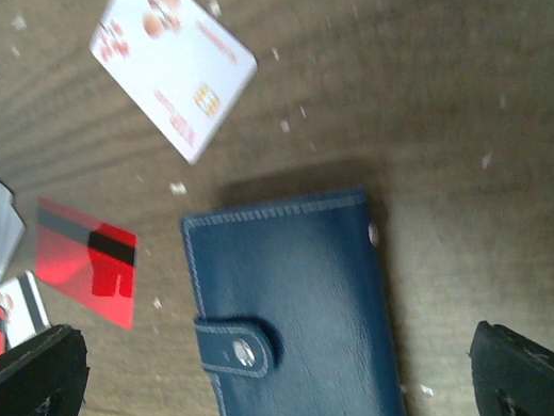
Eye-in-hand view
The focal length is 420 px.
(1) distance camera pixel (90, 81)
[A] 373 mm
[B] 117 mm
[C] 209 mm
[D] 664 mm
Solution: C
(2) Please report the distance between the lens and pixel (49, 128).
[A] 475 mm
[B] 112 mm
[C] 977 mm
[D] 231 mm
Solution: D
(3) In this picture, how far from the camera is pixel (11, 47)?
[A] 239 mm
[B] 516 mm
Solution: A
